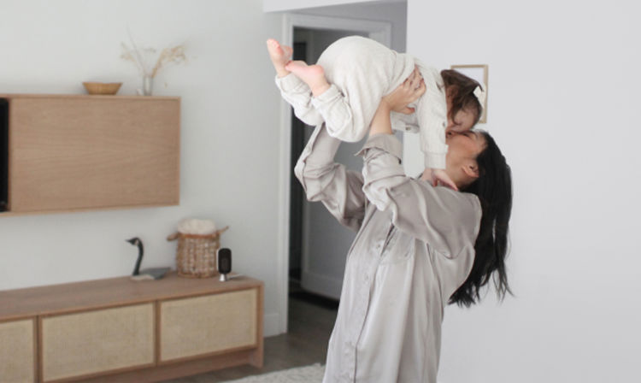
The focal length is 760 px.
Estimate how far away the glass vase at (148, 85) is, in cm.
457.4
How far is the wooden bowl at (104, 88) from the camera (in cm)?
433.2
